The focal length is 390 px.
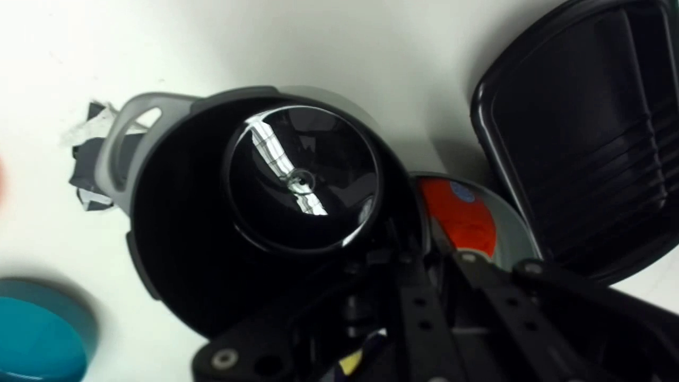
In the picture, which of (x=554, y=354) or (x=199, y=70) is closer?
(x=554, y=354)

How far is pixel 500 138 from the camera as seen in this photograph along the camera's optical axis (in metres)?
0.283

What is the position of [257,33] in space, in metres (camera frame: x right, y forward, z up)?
(-0.054, 0.253, 0.104)

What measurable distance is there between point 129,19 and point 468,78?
0.230m

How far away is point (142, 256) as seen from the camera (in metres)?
0.139

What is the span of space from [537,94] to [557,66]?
0.024 m

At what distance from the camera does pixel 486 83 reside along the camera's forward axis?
0.866 feet

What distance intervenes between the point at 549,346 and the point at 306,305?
0.057 metres

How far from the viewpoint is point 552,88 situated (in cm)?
29.5

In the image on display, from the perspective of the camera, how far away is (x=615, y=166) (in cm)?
33.1

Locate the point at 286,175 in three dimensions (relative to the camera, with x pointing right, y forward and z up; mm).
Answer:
(-29, 203, 9)

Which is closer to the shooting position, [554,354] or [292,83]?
[554,354]

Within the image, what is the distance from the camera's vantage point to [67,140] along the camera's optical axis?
26.4 cm

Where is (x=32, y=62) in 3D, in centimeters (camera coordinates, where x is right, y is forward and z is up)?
(-19.2, 24.3, 8.1)

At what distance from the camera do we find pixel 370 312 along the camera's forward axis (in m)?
0.124

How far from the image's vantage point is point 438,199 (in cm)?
26.6

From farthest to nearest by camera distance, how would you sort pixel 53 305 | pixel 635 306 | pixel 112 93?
pixel 53 305, pixel 112 93, pixel 635 306

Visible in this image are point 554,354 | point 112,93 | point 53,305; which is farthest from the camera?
point 53,305

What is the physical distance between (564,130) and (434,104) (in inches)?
4.41

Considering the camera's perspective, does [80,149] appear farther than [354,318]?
Yes

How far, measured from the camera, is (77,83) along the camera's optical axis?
25.1 centimetres

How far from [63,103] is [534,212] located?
1.208 ft

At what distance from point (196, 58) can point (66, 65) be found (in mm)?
80
